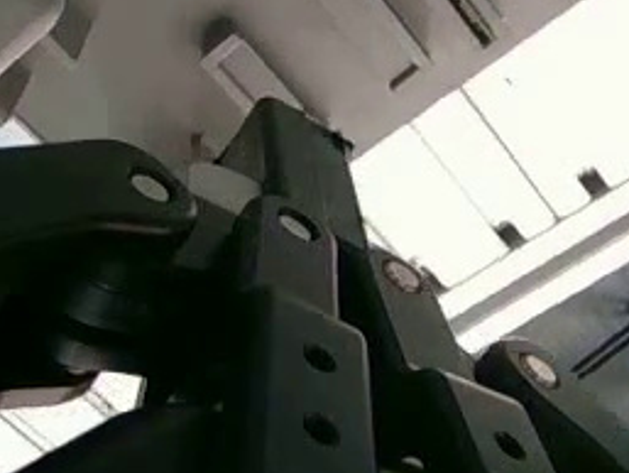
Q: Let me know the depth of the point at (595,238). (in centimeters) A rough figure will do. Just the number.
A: 42
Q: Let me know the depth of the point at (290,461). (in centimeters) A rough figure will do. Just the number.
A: 8
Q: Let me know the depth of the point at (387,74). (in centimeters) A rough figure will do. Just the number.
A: 36
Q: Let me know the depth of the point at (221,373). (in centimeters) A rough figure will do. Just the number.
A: 10
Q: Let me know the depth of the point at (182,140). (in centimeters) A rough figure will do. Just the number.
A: 38
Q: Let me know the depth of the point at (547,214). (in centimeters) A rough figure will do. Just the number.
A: 42
